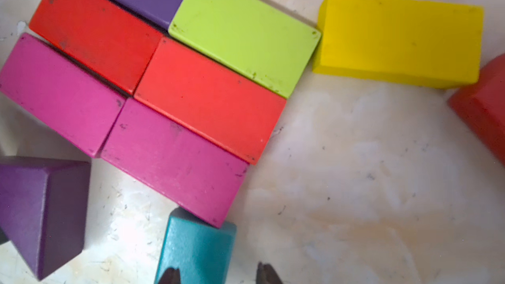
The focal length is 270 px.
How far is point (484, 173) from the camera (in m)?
0.12
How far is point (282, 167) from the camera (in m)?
0.13
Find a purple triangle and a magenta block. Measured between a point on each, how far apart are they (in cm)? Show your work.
Purple triangle: pixel (38, 209), depth: about 10.5 cm
Magenta block: pixel (59, 92), depth: about 12.3 cm
Gap in the image plane: about 4.5 cm
Depth gap = 12.3 - 10.5 = 1.8 cm
Total distance = sqrt(gap in the image plane^2 + depth gap^2) = sqrt(4.5^2 + 1.8^2) = 4.8 cm
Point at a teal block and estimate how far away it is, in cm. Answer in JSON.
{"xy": [199, 250], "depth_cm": 11.4}
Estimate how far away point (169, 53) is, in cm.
11.9
